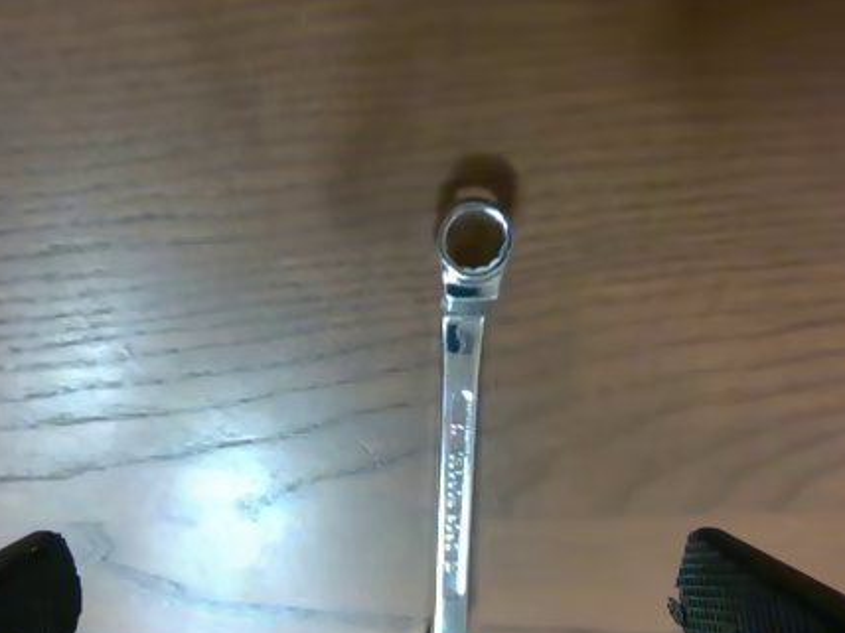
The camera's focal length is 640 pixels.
Input: Tell me how much farther the gripper must advance to line up with the silver wrench near column 459, row 450.
(A) 0.9cm
(B) 3.9cm
(C) 1.8cm
(D) 8.2cm
Output: D
Input: What is the lateral distance, with direction, from the gripper tips to the silver wrench near column 459, row 450?
(A) 2.6cm to the right
(B) 2.6cm to the left
Output: A
